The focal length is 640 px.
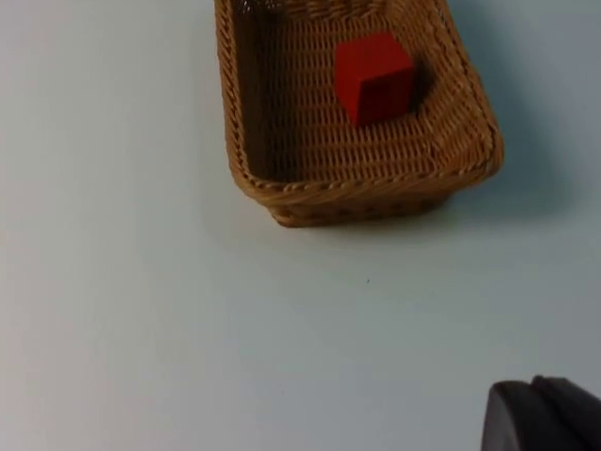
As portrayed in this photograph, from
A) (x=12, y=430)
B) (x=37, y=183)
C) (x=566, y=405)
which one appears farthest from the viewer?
(x=37, y=183)

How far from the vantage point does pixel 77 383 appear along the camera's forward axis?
16.74 inches

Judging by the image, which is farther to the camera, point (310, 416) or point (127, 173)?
point (127, 173)

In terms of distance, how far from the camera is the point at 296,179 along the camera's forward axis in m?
0.516

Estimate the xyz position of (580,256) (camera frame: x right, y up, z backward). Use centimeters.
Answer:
(21.0, -2.4, -48.3)

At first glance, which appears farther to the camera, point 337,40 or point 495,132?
point 337,40

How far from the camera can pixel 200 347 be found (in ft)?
1.444

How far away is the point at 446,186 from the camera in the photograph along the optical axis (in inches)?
17.22

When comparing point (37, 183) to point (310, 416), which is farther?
point (37, 183)

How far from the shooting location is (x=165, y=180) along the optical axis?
1.733 feet

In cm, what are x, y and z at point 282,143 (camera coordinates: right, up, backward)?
(-1.5, 6.9, -53.8)

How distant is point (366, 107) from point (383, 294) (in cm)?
16.4

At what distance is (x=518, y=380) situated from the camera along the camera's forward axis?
42.4 centimetres

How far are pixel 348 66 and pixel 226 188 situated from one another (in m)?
0.141

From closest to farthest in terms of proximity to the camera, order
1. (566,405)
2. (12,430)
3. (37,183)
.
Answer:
(566,405) < (12,430) < (37,183)

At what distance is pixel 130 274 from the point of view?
47.5 cm

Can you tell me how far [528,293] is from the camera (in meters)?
0.465

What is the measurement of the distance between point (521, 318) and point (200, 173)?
0.901 ft

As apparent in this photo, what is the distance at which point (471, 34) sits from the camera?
2.085ft

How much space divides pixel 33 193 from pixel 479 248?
0.357 meters

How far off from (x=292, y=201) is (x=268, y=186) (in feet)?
0.065

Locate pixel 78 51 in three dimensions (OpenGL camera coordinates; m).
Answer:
(-0.214, 0.167, -0.622)

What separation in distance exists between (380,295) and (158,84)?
0.958ft
